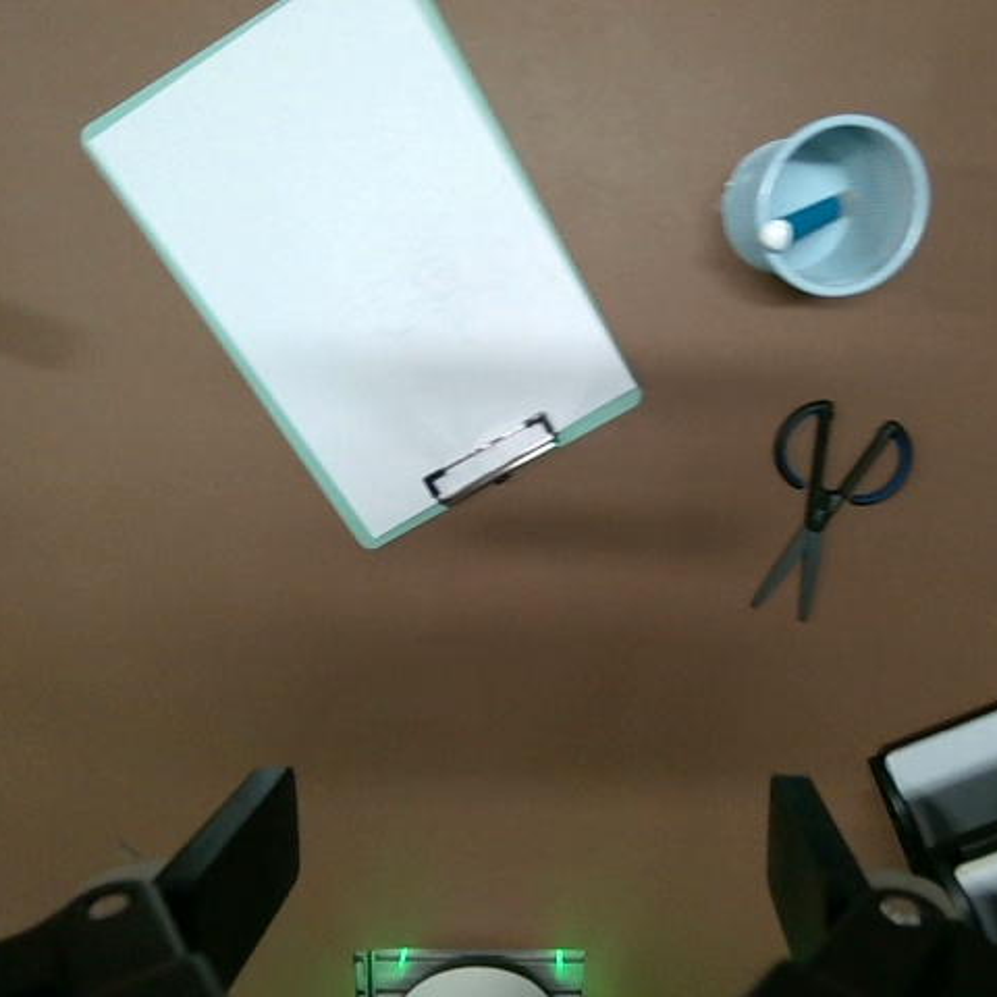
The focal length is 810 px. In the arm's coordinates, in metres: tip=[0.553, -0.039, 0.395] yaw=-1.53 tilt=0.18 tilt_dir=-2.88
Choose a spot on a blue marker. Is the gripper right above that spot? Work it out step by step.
Blue marker: at (779, 233)
Spot straight below the gripper: (546, 425)
Offset right in the image ≈ 0.121 m
Offset up in the image ≈ 0.117 m
Image right, in the arm's axes = (cos(yaw), sin(yaw)) = (cos(-1.53), sin(-1.53)) = (0.041, -0.999)
Image up, in the arm's axes = (-sin(yaw), cos(yaw)) = (0.999, 0.041)
Move = offset right · image right + offset up · image up = 0.121 · (0.041, -0.999) + 0.117 · (0.999, 0.041) = (0.122, -0.116) m
New position = tip + move = (0.553, -0.039) + (0.122, -0.116) = (0.675, -0.155) m
Length of the move = √(0.122² + (-0.116)²) = 0.168 m
Lined up (within 0.02 m)? 0.168 ≥ 0.02, so no
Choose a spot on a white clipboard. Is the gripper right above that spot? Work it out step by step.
White clipboard: at (322, 177)
Spot straight below the gripper: (546, 425)
Offset right in the image ≈ -0.132 m
Offset up in the image ≈ 0.159 m
Image right, in the arm's axes = (cos(yaw), sin(yaw)) = (cos(-1.53), sin(-1.53)) = (0.041, -0.999)
Image up, in the arm's axes = (-sin(yaw), cos(yaw)) = (0.999, 0.041)
Move = offset right · image right + offset up · image up = -0.132 · (0.041, -0.999) + 0.159 · (0.999, 0.041) = (0.153, 0.138) m
New position = tip + move = (0.553, -0.039) + (0.153, 0.138) = (0.706, 0.099) m
Length of the move = √(0.153² + 0.138²) = 0.206 m
Lined up (within 0.02 m)? 0.206 ≥ 0.02, so no
